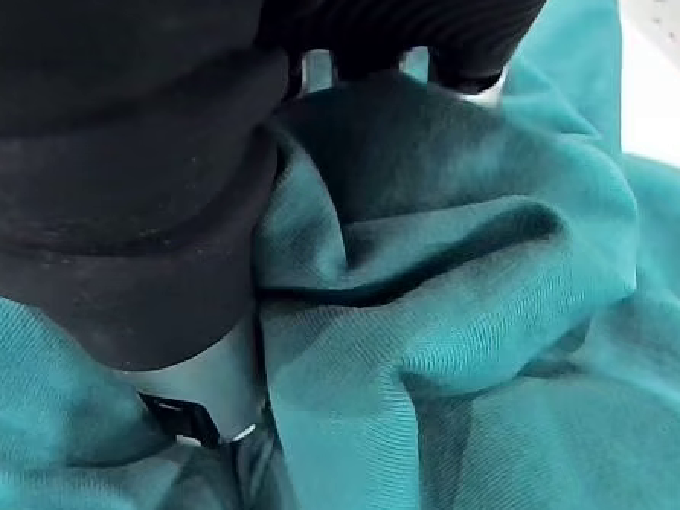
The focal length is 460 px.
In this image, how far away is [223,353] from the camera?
2.97 inches

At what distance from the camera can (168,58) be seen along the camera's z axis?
0.048 m

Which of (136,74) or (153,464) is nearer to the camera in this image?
(136,74)

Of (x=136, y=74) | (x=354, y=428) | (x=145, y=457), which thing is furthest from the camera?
(x=145, y=457)

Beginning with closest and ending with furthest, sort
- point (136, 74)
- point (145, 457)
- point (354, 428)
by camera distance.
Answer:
point (136, 74) < point (354, 428) < point (145, 457)

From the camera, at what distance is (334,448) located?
2.91 inches

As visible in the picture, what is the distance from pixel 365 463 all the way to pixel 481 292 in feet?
0.105

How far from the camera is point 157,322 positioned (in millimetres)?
66

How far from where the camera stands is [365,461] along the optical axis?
72 mm

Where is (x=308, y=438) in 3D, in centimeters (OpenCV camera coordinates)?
(-0.5, 3.0, 7.6)

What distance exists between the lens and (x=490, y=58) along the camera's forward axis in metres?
0.079

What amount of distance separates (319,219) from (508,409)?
1.84 inches

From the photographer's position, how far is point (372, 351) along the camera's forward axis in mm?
72

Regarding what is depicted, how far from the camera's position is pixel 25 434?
0.086 metres

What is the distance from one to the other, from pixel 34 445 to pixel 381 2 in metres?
0.099

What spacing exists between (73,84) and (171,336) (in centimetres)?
3.6

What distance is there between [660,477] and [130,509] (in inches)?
3.61

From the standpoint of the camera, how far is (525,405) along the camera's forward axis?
0.268 feet

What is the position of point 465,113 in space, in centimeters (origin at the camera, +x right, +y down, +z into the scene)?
(2.4, -2.7, 8.6)

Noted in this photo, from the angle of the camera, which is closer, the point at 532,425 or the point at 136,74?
the point at 136,74

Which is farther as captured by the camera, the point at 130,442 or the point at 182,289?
the point at 130,442

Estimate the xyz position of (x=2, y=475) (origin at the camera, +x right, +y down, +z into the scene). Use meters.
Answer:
(-0.059, 0.038, 0.084)
